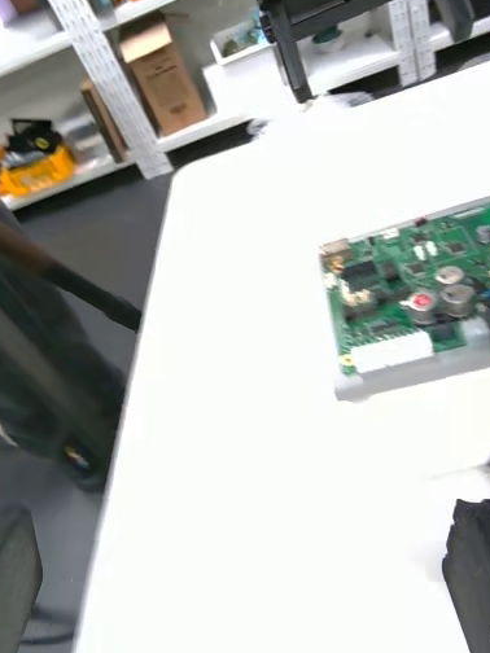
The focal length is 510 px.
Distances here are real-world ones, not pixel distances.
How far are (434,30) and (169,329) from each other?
92.09 inches

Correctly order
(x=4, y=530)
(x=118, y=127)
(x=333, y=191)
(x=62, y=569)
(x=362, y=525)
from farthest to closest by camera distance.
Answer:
(x=118, y=127)
(x=62, y=569)
(x=333, y=191)
(x=362, y=525)
(x=4, y=530)

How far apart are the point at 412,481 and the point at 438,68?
2.44m

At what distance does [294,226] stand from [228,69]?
2.00 metres

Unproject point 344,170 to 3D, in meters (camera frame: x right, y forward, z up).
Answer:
(0.169, 0.849, 0.268)

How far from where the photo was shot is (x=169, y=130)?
2.60 metres

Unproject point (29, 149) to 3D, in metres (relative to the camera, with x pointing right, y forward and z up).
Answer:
(-1.179, 2.726, 0.970)

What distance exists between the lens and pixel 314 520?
45.6 cm

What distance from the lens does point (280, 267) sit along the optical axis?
71.7 centimetres

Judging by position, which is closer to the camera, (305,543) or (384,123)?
(305,543)

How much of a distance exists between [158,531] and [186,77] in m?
2.40

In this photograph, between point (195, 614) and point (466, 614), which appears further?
point (195, 614)

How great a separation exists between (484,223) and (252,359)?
0.30 m

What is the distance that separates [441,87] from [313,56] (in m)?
1.98

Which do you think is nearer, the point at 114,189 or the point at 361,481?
the point at 361,481

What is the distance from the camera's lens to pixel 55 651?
1.19 meters

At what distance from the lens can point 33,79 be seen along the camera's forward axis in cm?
264.6

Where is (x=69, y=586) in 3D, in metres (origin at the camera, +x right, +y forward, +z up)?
(-0.428, 1.290, -0.634)

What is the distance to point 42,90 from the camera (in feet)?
8.81

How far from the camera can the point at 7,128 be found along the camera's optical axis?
9.305 ft

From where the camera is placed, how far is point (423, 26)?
219.5 centimetres

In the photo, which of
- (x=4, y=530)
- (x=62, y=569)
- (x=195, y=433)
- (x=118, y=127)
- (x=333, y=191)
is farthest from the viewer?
(x=118, y=127)

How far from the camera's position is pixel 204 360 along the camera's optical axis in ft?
2.10
